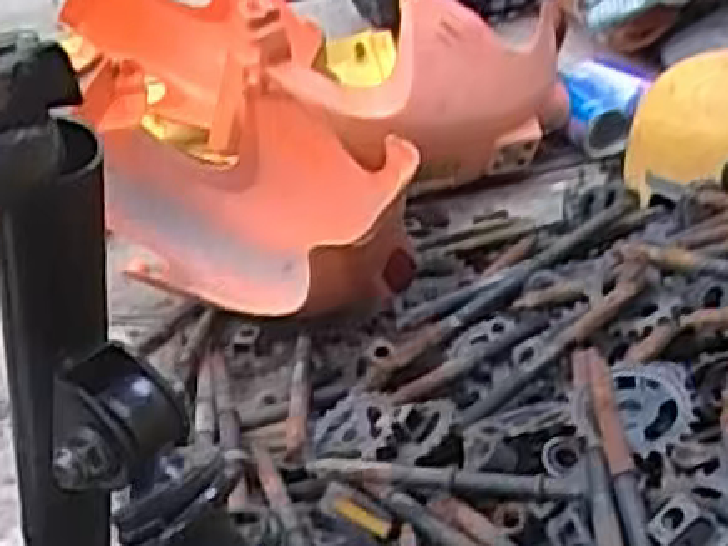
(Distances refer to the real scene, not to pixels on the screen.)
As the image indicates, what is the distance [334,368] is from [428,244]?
185 millimetres

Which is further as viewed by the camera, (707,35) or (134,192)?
(707,35)

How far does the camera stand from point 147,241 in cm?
138.2

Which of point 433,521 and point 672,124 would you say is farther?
point 672,124

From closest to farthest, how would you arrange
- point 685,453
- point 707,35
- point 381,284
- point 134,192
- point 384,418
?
point 685,453 < point 384,418 < point 381,284 < point 134,192 < point 707,35

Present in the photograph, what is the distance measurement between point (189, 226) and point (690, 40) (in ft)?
2.57

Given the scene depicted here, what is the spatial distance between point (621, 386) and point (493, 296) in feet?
0.74

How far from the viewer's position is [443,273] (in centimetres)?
124.7

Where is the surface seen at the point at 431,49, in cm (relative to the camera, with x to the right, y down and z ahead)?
(7.6, -25.4, 141.2)

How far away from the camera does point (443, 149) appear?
1426mm

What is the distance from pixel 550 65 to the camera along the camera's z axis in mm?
1474

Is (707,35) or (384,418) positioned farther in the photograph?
(707,35)

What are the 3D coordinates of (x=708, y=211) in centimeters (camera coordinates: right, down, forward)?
(29.3, -5.3, 107.5)

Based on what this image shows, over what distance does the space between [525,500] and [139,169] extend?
24.99 inches

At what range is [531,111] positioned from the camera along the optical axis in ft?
4.83

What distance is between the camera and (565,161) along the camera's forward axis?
1.51 metres

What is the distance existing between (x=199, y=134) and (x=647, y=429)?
84.3cm

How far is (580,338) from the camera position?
0.98 metres

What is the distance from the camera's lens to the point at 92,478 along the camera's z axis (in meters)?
0.36

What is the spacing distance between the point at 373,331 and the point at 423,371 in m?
0.16

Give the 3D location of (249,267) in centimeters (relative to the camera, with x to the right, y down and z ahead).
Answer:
(-12.2, -0.5, 132.0)

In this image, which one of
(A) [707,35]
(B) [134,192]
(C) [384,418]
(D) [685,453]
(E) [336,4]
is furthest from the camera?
(E) [336,4]

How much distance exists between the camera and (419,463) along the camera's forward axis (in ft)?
3.12
